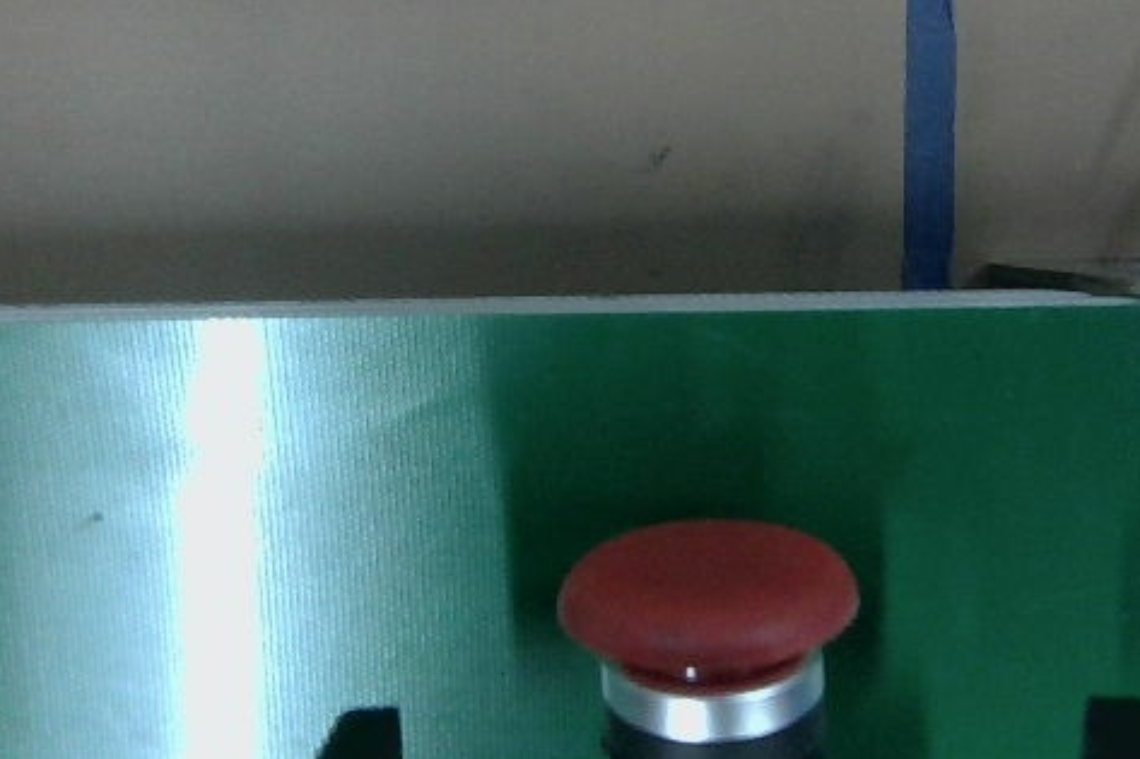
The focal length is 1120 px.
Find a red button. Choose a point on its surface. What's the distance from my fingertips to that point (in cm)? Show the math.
Where the fingertips would meet: at (735, 728), depth ≈ 16.0 cm
Red button: at (721, 601), depth ≈ 14.8 cm
Ahead = object depth - fingertip depth = 14.8 - 16.0 = -1.2 cm
Right of the fingertips ≈ -0.3 cm
Down from the fingertips ≈ -2.1 cm
Total distance = √(ahead² + right² + down²) = √((-1.2)² + (-0.3)² + (-2.1)²) = 2.4 cm
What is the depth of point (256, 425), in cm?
17.0
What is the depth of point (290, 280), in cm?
23.7
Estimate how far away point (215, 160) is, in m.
0.235
